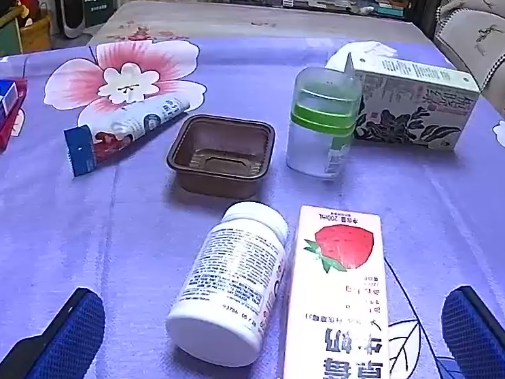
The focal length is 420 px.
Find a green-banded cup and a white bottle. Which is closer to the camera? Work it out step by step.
Green-banded cup: pixel (323, 123), depth ≈ 29.2 cm
White bottle: pixel (232, 283), depth ≈ 18.8 cm
Compare the depths: 18.8 < 29.2
Closer: white bottle
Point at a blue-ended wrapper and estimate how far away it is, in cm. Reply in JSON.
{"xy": [123, 133], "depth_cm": 31.0}
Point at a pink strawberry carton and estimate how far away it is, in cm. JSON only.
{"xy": [337, 310], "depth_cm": 19.0}
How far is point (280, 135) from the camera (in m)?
0.361
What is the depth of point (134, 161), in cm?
31.8
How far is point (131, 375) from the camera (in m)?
0.190
